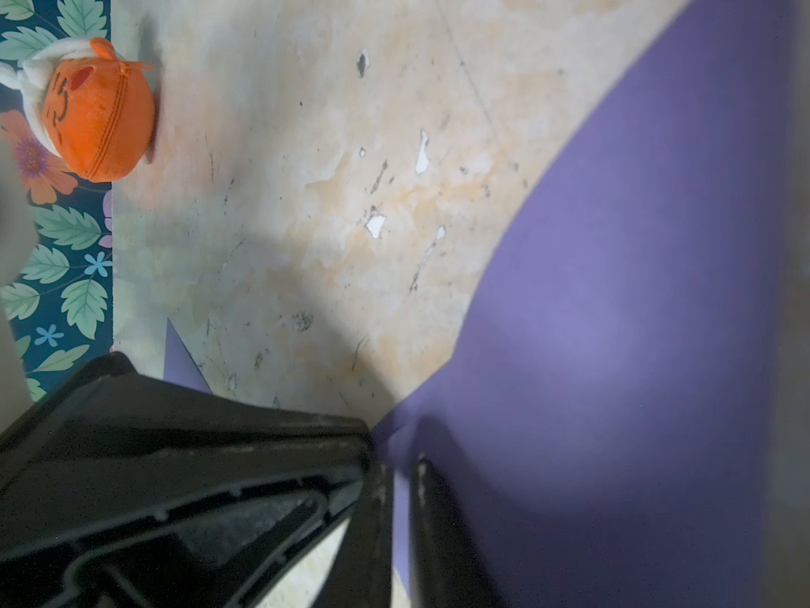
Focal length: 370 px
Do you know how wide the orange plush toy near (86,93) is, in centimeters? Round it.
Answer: 9 centimeters
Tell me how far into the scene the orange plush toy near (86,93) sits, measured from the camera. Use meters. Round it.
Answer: 0.24 meters
